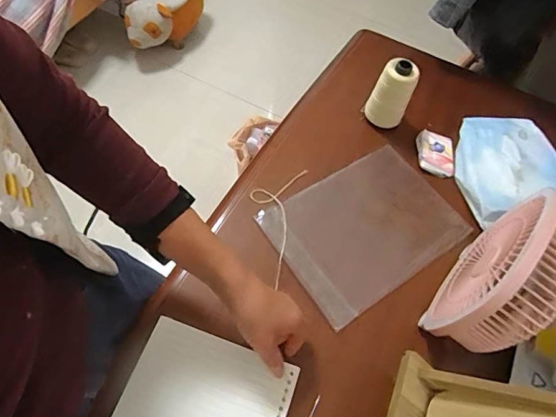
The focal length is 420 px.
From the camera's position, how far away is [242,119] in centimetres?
187.4

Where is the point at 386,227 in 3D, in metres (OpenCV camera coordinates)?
(0.155, 0.027, 0.613)

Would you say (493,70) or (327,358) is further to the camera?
(493,70)

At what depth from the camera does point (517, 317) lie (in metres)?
0.405

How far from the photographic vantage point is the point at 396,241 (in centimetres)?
59.9

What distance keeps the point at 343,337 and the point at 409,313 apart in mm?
94

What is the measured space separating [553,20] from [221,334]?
0.784m

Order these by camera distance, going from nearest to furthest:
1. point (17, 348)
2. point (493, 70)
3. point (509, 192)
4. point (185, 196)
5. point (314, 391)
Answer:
1. point (17, 348)
2. point (185, 196)
3. point (314, 391)
4. point (509, 192)
5. point (493, 70)

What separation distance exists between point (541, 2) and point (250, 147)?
868 mm

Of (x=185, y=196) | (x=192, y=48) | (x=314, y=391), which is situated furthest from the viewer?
(x=192, y=48)

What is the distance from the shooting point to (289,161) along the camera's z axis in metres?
0.672

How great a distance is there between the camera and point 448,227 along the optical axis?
24.14 inches

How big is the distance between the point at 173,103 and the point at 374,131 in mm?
1379

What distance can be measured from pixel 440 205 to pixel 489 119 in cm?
18.7

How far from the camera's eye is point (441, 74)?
2.641 feet

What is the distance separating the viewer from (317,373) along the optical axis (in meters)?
0.507

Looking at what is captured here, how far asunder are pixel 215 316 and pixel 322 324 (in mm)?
133

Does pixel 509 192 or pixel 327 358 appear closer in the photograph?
pixel 327 358

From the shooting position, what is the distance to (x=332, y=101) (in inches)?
29.02

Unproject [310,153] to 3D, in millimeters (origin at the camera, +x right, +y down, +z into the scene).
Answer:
(53, -90, 688)

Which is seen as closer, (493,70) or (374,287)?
(374,287)

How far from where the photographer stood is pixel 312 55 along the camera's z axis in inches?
98.70

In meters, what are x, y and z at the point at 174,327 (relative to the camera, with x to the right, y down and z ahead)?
(-0.124, 0.142, 0.513)
